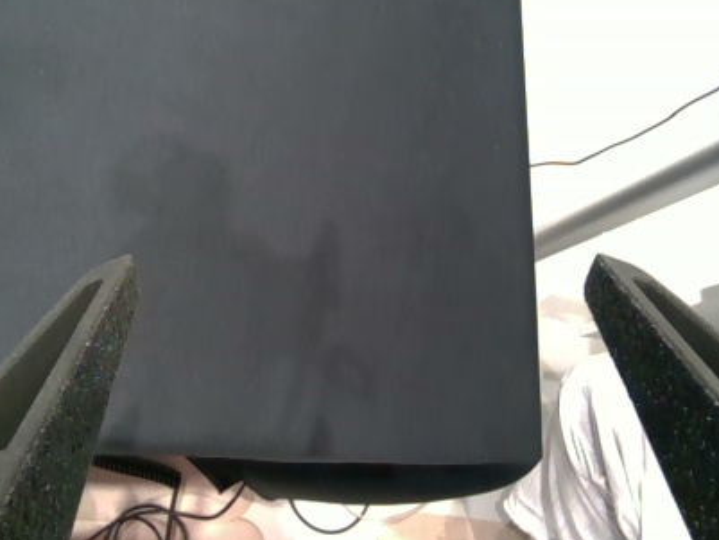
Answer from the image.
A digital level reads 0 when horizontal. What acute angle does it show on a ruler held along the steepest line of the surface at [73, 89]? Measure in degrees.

0

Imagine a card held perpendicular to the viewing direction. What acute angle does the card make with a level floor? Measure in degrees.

26

